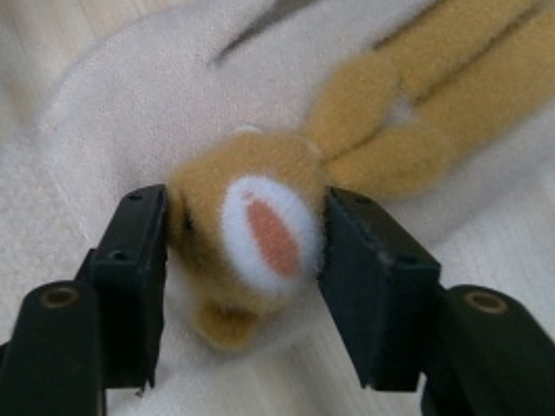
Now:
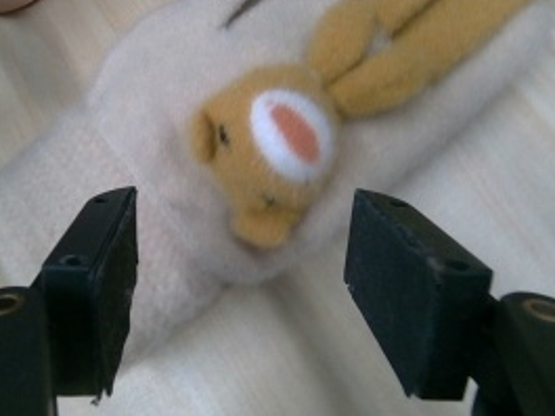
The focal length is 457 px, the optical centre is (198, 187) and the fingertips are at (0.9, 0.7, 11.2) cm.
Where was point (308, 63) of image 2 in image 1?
[309, 132]
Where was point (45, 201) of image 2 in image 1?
out of view
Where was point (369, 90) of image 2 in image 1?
[377, 177]
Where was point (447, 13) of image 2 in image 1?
[481, 83]
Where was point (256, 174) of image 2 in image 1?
[222, 277]
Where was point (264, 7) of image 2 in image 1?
[268, 42]
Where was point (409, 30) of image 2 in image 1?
[435, 97]
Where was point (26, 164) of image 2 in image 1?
out of view
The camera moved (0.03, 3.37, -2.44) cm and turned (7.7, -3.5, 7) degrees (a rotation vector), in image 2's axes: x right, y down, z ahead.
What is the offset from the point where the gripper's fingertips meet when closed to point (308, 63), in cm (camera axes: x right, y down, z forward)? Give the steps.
Match in image 1: (309, 132)
Lens distortion: small
Without the rotation = (309, 132) rotated by (-7.7, 3.5, -7) degrees = (334, 178)
Disparity in y = 178 - 63 = 115 px
Pixels from centre = 178 - 187 = -9 px
Depth = (focal length · move down - pixels from centre · move ahead) / disparity = (457 · 3.37 - (-9) · (-2.44)) / 115 = (1540.09 - 21.96) / 115 = 1518.13 / 115 = 13.2 cm
Right of the camera = (x - centre x) · depth / focal length = (308 - 198) · 13.2 / 457 = 3.2 cm
Down from the camera = (y - centre y) · depth / focal length = (63 - 187) · 13.2 / 457 = -3.6 cm
Offset = (right, down, depth) - fingertips = (3.2, -3.6, 13.2) - (0.9, 0.7, 11.2) = (2.3, -4.3, 2.0) cm
Between the fingers? no
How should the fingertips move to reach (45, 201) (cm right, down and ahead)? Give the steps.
Match in image 1: out of view, so can't triangulate
Estimated depth ≈ 14.3 cm
Right of the camera = (x - centre x) · depth / focal length = (45 - 198) · 14.3 / 457 = -4.8 cm
Down from the camera = (y - centre y) · depth / focal length = (201 - 187) · 14.3 / 457 = 0.4 cm
Offset = (right, down, depth) - fingertips = (-4.8, 0.4, 14.3) - (0.9, 0.7, 11.2) = (-5.7, -0.3, 3.1) cm
Between the fingers? no
